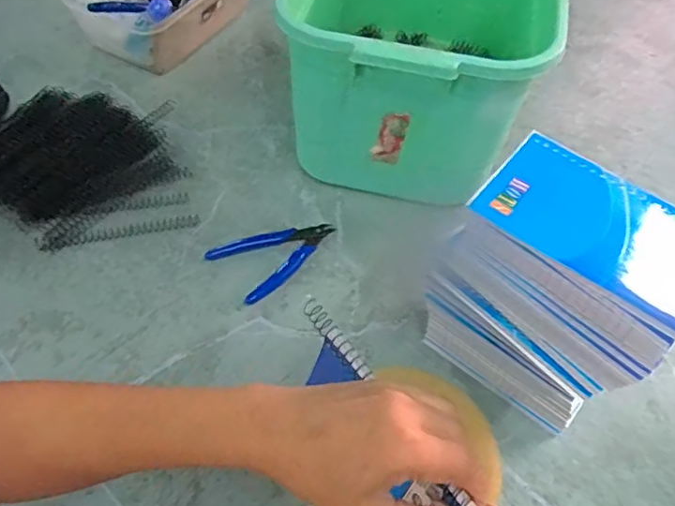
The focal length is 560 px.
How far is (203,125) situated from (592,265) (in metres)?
0.47

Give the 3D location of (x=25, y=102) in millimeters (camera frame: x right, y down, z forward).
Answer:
(-376, -181, 660)

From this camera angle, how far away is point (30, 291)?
0.52m

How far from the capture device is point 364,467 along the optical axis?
0.27 m

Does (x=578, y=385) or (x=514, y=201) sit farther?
(x=578, y=385)

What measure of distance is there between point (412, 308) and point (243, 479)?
0.699 ft

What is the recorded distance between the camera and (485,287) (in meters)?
0.39

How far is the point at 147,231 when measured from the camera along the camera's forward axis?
0.56 metres

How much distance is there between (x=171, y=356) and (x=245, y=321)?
2.82 inches

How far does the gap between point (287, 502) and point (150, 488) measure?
106 millimetres

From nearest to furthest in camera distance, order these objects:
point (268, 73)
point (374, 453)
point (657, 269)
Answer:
point (374, 453) < point (657, 269) < point (268, 73)

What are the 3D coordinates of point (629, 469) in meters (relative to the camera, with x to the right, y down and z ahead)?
(0.228, 0.170, 0.441)

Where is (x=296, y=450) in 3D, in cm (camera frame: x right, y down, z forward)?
(-2.1, 9.9, 27.6)

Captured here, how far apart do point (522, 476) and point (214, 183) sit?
407mm

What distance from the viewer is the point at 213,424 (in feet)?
0.96

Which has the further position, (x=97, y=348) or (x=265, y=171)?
(x=265, y=171)

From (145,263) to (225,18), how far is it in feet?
1.34

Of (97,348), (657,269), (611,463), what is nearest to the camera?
(657,269)

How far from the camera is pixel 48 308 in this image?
1.673ft

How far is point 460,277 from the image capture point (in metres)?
0.40

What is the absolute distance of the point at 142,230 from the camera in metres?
0.56

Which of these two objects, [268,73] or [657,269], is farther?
[268,73]

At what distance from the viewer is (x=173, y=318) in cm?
50.4
